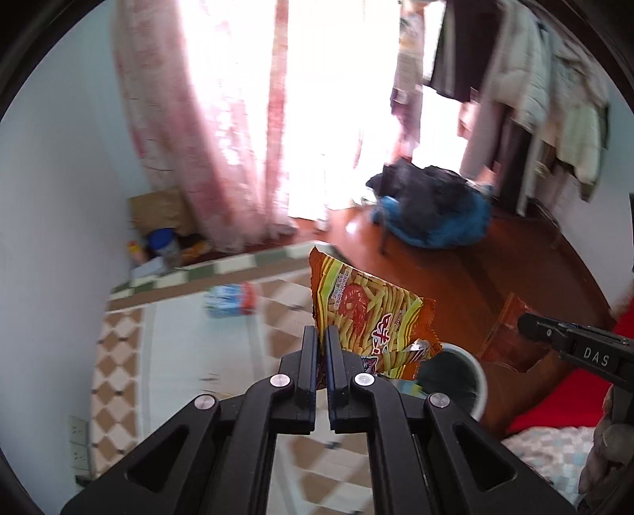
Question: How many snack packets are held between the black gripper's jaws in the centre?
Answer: There is one packet between the jaws.

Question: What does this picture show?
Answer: A black gripper holds a colourful snack packet over a room with a checkered table, a bin, pink patterned curtains and hanging clothes.

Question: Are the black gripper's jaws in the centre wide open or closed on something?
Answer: Closed on something

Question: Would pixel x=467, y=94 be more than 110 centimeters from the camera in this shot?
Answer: no

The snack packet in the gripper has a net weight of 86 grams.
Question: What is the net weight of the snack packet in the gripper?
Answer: The snack packet's net weight is 86 grams.

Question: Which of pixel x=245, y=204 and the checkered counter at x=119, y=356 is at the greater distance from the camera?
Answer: pixel x=245, y=204

